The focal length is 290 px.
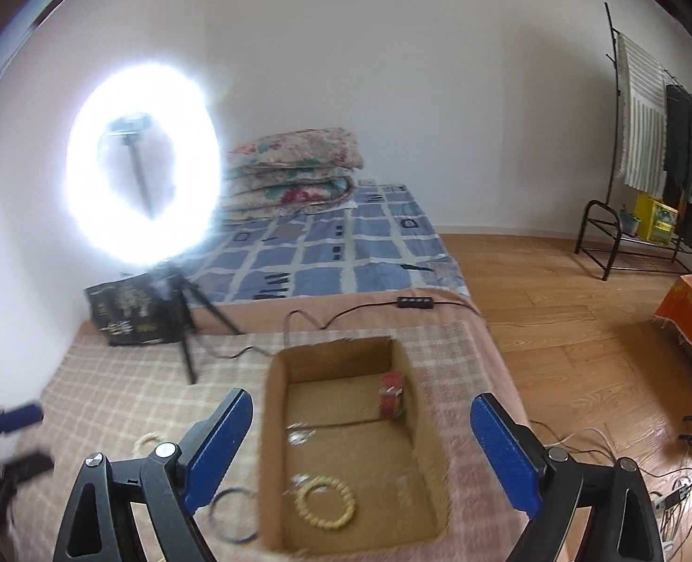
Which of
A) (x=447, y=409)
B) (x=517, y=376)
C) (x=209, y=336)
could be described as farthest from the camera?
(x=517, y=376)

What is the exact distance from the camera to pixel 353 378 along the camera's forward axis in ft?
1.269

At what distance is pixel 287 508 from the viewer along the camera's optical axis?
0.227 meters

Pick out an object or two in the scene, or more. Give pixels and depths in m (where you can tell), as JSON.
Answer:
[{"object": "blue bangle", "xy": [233, 515]}, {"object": "controller", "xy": [414, 304], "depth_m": 0.518}, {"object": "open cardboard box", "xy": [273, 453], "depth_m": 0.267}, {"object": "lit ring light", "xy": [141, 167]}, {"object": "cream bead bracelet", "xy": [325, 501]}]

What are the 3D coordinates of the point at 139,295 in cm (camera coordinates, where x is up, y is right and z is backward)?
(-1.7, -39.7, -44.9)

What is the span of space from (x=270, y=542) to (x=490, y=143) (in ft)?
5.816

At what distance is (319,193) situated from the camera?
107.1 centimetres

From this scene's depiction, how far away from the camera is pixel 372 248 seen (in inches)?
30.87

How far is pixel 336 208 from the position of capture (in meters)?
1.115

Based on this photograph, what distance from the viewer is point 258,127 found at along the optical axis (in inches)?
53.49

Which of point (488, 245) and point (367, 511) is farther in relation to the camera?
point (488, 245)

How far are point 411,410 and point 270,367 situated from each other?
0.592ft

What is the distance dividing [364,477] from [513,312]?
3.166 feet

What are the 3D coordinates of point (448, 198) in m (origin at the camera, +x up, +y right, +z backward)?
(0.483, 0.582, -1.535)

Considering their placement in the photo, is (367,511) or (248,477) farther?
(248,477)

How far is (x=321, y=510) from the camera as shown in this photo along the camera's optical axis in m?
0.224

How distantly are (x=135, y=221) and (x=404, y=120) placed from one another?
1.389 metres

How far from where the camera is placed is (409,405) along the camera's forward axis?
0.312 m
